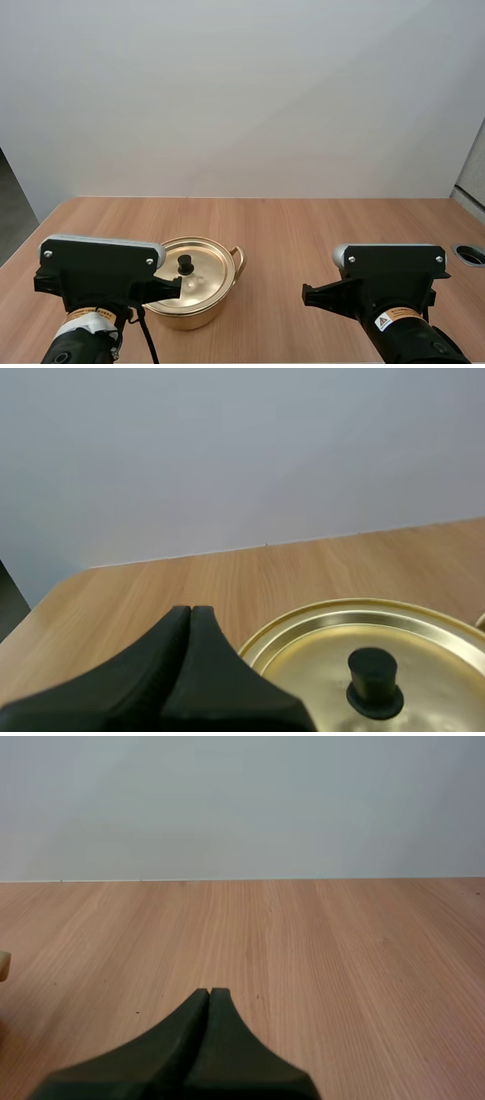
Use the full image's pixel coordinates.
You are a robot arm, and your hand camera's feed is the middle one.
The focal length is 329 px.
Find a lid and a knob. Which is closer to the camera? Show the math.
Lid: at (323, 661), depth ≈ 21.0 cm
Knob: at (372, 681), depth ≈ 15.6 cm
Compare the depths: 15.6 < 21.0
Closer: knob
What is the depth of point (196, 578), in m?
0.46
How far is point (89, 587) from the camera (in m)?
0.49
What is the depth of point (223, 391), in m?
0.41
